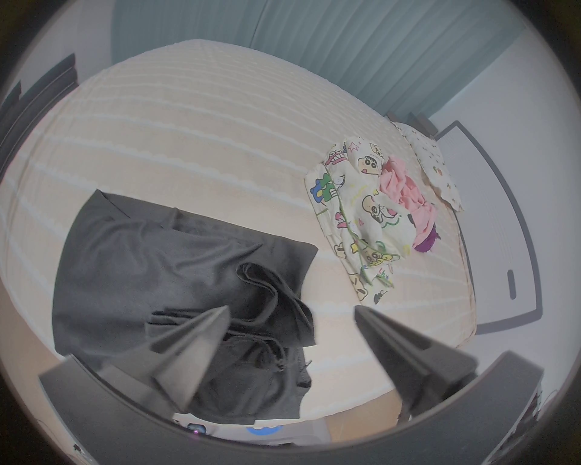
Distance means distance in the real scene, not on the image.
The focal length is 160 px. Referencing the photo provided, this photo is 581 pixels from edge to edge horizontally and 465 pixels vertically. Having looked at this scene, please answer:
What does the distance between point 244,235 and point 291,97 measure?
19.18 inches

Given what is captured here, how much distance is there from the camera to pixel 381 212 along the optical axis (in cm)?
21.3

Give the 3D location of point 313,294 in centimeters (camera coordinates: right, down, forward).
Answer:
(3.3, 8.3, 20.1)

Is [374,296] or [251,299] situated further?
[374,296]

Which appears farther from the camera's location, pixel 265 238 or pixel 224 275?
pixel 265 238

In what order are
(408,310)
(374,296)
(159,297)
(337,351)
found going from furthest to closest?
(408,310) → (374,296) → (337,351) → (159,297)

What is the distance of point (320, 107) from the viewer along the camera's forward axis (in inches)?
17.89

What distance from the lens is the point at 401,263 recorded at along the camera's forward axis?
0.309 meters

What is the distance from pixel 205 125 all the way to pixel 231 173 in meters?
0.128

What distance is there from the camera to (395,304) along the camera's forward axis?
258mm

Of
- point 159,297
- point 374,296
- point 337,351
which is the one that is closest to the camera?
point 159,297

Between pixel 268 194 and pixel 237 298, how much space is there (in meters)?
0.151

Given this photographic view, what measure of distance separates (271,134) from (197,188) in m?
0.192

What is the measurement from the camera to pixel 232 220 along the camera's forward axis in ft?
0.635

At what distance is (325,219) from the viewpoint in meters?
0.237

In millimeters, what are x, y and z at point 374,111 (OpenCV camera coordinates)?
(599, -844, 845)

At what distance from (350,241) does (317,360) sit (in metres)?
0.170

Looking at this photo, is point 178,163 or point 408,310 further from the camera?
point 408,310

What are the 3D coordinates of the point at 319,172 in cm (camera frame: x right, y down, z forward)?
(5.0, -10.1, 25.3)

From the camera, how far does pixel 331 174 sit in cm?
25.7

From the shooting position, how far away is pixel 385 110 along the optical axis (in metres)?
1.120

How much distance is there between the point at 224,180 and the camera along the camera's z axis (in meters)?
0.209

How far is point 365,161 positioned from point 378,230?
0.453ft
